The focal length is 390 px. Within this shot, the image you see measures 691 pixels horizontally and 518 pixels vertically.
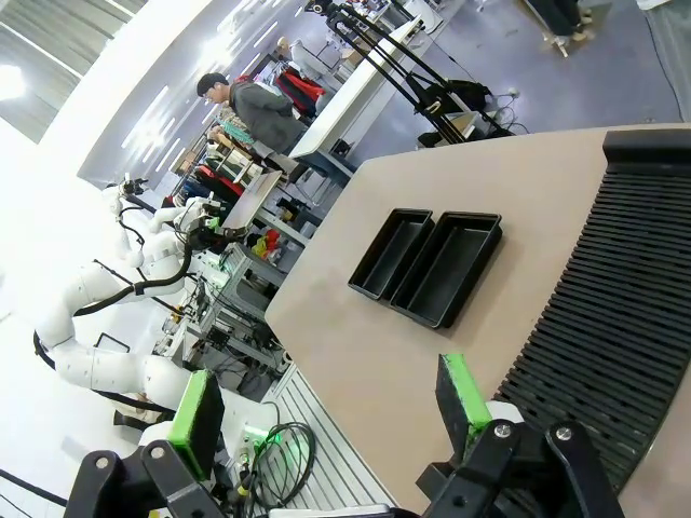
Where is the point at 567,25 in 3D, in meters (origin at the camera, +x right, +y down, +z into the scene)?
(1.477, -1.624, 1.969)

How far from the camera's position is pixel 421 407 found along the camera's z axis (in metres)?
0.497

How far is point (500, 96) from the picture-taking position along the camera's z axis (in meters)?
2.505

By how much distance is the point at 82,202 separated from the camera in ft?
11.102

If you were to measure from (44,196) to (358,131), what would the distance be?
3572 millimetres

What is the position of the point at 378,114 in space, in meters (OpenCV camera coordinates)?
(0.366, -1.779, 4.328)

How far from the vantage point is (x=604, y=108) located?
1.648 m

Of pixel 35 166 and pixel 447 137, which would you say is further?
pixel 35 166

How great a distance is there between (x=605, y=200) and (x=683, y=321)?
0.192 meters

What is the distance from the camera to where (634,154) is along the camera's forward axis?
0.368 meters

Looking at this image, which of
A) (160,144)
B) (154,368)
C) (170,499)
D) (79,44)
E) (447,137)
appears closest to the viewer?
(170,499)

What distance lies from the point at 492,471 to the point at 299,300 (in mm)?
947

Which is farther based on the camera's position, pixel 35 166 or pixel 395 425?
pixel 35 166

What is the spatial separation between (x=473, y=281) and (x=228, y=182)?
369.9 centimetres

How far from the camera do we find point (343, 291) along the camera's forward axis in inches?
33.51

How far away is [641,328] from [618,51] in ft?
7.819

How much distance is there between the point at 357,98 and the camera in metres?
1.966

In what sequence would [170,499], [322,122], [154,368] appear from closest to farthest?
[170,499] < [154,368] < [322,122]

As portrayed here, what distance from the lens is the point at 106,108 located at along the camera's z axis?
322.9cm

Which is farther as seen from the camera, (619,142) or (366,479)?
(366,479)

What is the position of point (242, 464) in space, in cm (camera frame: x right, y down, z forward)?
(-29.3, 55.3, 97.6)

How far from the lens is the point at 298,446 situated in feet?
2.965

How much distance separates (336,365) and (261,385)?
2.568 m
